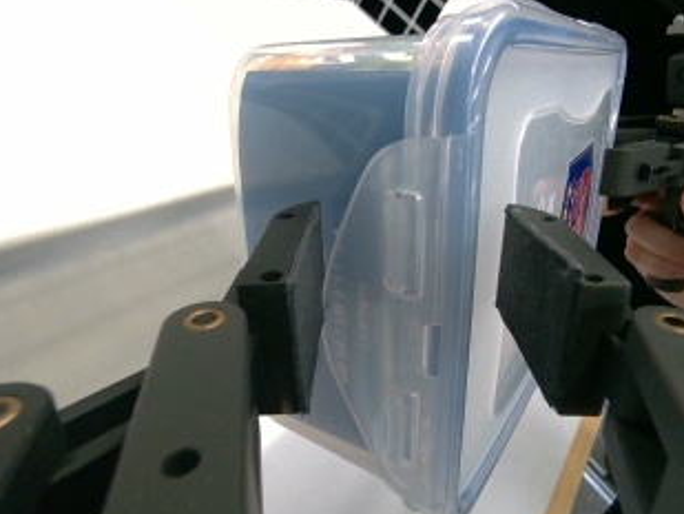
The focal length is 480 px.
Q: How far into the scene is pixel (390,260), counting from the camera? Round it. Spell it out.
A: thirteen centimetres
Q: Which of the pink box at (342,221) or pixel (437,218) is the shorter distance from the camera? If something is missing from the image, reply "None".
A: None
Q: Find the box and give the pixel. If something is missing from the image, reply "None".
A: (510,131)
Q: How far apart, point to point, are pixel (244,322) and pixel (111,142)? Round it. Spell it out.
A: forty-two centimetres
